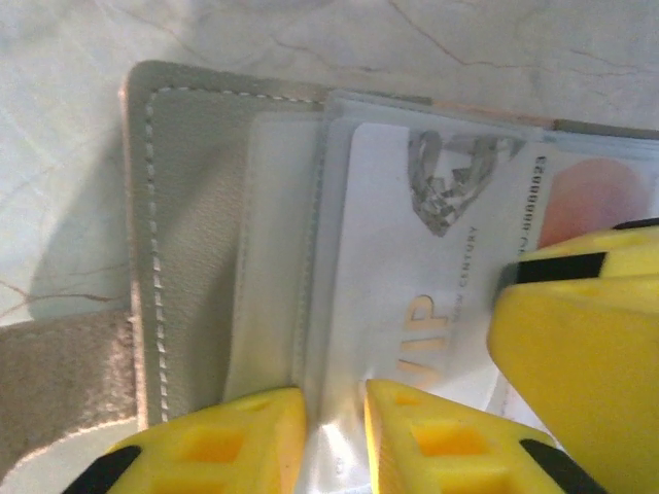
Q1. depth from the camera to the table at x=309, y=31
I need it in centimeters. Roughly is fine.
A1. 7 centimeters

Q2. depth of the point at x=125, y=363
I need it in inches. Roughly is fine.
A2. 3 inches

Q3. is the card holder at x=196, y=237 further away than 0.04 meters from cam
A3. yes

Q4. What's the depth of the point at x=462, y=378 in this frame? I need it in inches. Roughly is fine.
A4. 4 inches

